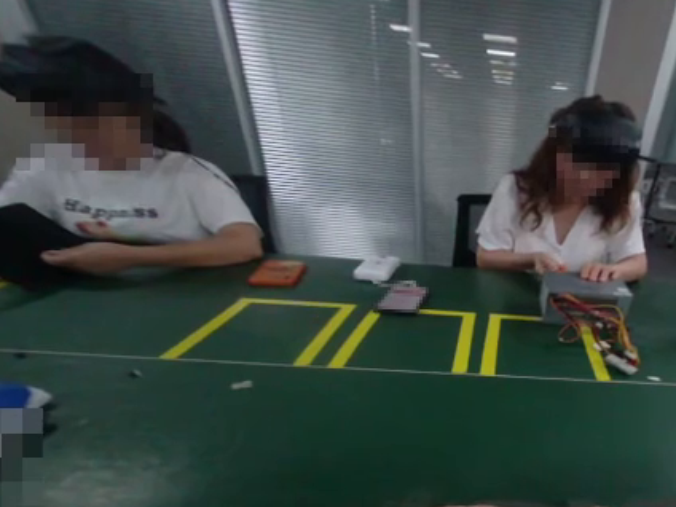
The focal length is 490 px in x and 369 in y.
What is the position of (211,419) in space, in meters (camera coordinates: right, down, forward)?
(-0.147, 0.249, 0.611)

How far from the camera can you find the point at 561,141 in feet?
3.546

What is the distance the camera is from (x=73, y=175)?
4.675 ft

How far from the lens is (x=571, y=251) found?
46.47 inches

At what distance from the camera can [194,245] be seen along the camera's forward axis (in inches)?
51.30

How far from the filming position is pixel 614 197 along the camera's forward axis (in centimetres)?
110.2

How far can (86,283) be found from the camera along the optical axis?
1.168 m

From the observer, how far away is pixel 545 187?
1.143 meters

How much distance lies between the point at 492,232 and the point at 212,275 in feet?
2.113

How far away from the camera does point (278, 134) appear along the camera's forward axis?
3.283 metres

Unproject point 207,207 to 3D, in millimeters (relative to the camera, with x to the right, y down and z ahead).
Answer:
(-253, -113, 1347)

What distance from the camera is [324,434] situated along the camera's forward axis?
0.541 meters

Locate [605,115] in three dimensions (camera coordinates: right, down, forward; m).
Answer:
(0.503, -0.365, 0.988)
